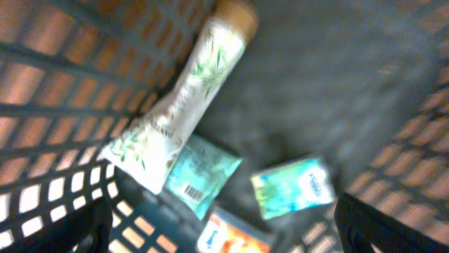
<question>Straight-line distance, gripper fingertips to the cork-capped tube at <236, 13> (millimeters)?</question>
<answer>220 mm.</answer>
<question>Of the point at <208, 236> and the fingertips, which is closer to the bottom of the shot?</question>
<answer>The point at <208, 236>.</answer>
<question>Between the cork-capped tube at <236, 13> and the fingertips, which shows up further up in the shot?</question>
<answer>The cork-capped tube at <236, 13>.</answer>
